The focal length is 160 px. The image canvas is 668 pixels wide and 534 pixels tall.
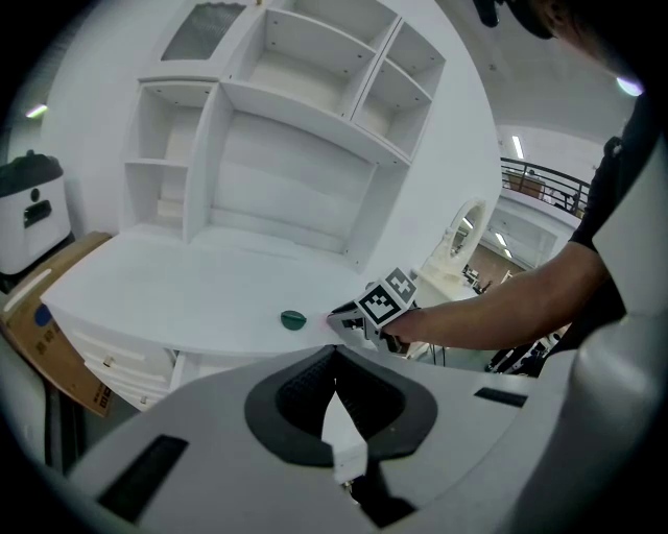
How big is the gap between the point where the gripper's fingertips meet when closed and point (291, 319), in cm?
24.0

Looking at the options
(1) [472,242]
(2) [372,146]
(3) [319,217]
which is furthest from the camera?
(1) [472,242]

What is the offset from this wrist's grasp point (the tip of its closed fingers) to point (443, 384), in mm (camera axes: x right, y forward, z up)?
(39, -60, 4)

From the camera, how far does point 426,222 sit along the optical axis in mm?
1021

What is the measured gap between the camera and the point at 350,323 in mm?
312

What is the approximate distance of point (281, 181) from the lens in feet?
2.043

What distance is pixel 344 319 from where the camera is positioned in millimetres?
319

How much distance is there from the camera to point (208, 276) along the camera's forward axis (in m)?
0.340

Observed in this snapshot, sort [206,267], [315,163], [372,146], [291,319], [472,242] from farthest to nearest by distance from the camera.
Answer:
[472,242] > [315,163] > [372,146] > [206,267] > [291,319]

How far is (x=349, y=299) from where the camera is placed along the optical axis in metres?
0.499

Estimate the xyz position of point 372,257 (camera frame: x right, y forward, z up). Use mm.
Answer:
(179, 694, 51)

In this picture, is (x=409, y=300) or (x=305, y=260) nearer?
(x=409, y=300)

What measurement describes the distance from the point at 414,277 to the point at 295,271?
1.102m

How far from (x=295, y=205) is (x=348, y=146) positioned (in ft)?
1.166

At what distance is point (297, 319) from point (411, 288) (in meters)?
0.237

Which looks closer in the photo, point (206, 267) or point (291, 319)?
point (291, 319)

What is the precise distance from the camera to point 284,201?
0.670 m

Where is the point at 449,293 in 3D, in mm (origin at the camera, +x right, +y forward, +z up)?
(860, 997, -186)

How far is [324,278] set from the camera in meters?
0.560

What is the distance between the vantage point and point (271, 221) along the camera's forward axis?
2.244 ft

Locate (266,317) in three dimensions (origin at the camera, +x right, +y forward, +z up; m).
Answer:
(-0.140, 0.315, -0.106)

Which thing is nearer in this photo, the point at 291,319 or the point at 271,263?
the point at 291,319

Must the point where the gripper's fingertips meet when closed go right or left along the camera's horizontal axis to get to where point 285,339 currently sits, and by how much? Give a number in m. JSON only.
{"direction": "left", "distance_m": 0.099}

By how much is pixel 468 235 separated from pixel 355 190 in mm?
1526

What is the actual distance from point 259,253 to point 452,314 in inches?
22.47

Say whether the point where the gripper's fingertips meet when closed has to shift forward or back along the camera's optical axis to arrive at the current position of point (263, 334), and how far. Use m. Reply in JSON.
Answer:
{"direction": "forward", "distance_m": 0.168}

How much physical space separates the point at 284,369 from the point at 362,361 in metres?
0.042
